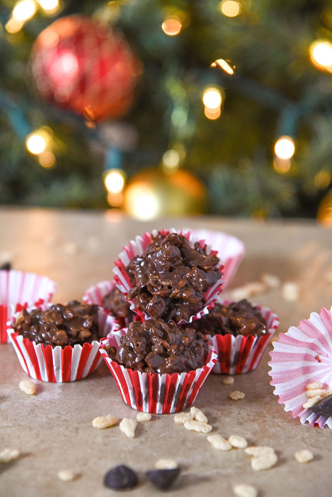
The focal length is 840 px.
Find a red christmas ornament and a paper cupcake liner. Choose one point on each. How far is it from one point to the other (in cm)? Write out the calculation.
Red christmas ornament: pixel (84, 68), depth: about 56.7 cm
Paper cupcake liner: pixel (157, 383), depth: about 29.1 cm
Offset in the image plane: about 17.6 cm
Depth offset = 56.7 - 29.1 = 27.6 cm
Total distance = sqrt(offset in the image plane^2 + depth offset^2) = sqrt(17.6^2 + 27.6^2) = 32.7 cm
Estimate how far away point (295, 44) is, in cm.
57.0
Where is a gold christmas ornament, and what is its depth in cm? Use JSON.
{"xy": [164, 194], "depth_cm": 60.8}
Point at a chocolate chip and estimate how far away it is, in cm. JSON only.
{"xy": [121, 478], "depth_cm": 26.1}
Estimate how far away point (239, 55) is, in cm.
63.6
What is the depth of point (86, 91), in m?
0.58
